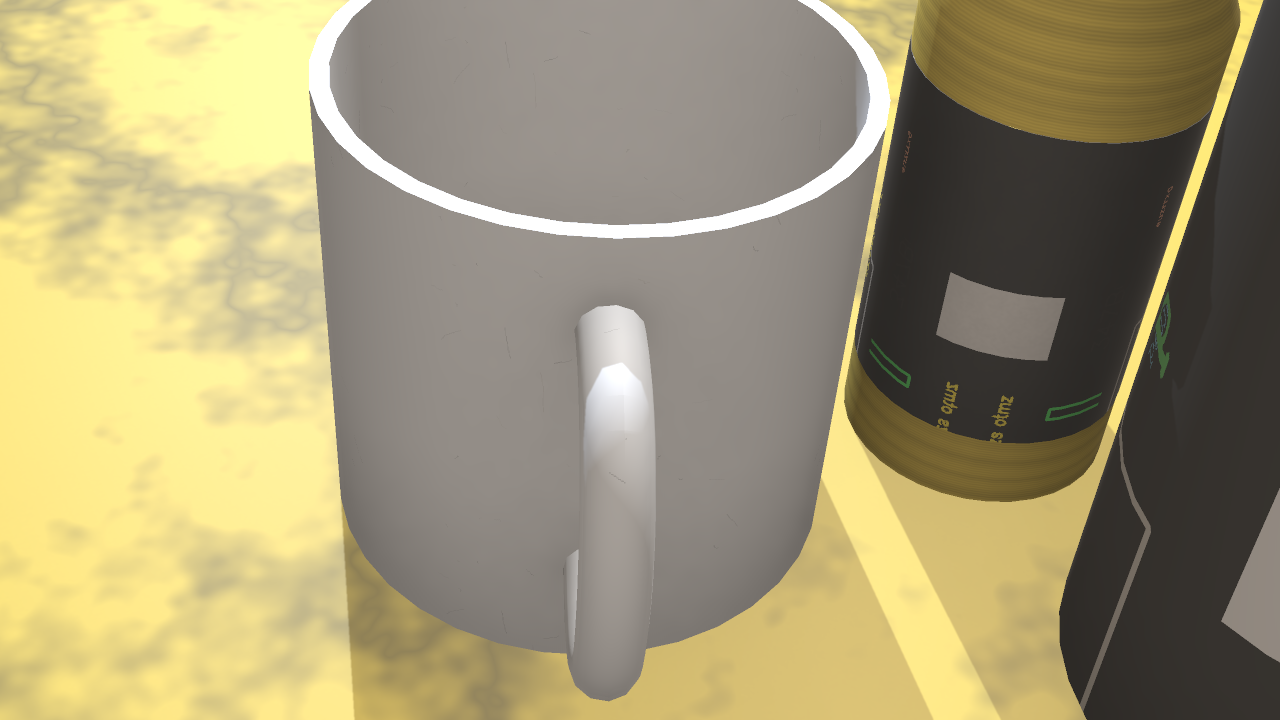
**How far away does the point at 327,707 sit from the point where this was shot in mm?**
259 mm

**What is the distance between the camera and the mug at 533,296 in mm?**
223 mm

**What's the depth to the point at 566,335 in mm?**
227 mm

